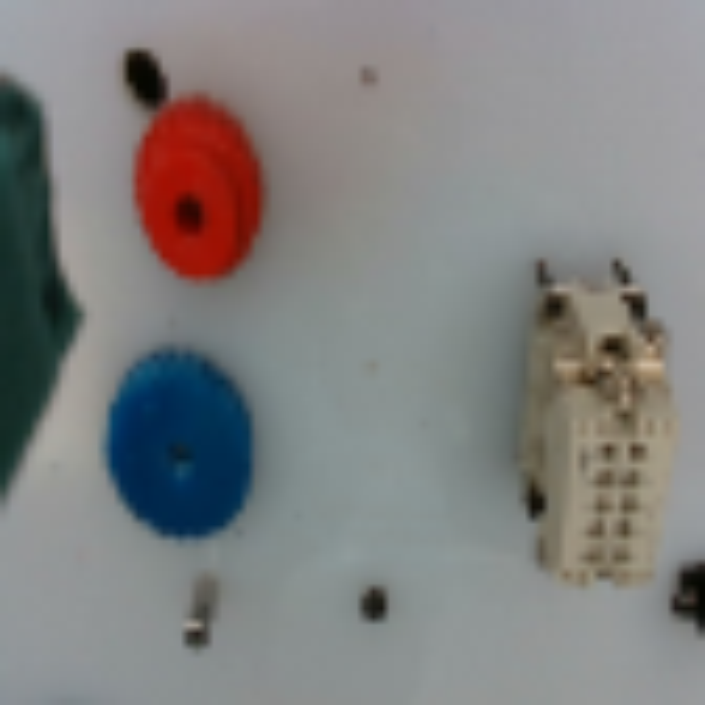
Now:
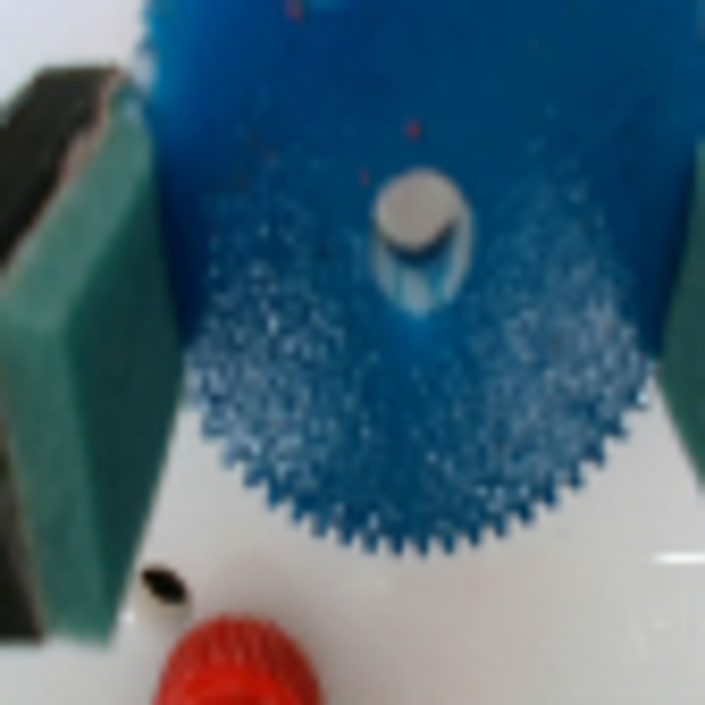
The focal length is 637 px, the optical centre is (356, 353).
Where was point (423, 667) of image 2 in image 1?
out of view
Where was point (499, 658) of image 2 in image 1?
out of view
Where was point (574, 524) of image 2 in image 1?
out of view
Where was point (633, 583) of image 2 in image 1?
out of view
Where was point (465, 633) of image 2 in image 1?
out of view
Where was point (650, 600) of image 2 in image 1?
out of view
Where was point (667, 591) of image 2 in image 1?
out of view
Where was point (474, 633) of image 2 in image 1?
out of view
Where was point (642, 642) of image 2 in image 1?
out of view
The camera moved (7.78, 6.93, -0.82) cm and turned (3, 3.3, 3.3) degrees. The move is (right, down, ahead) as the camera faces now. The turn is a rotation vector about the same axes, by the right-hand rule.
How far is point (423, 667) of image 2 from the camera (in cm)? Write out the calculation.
Match in image 1: out of view, so can't triangulate
Depth by eye ≈ 37.2 cm
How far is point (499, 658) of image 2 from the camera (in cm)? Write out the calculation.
Match in image 1: out of view, so can't triangulate
Depth by eye ≈ 37.6 cm
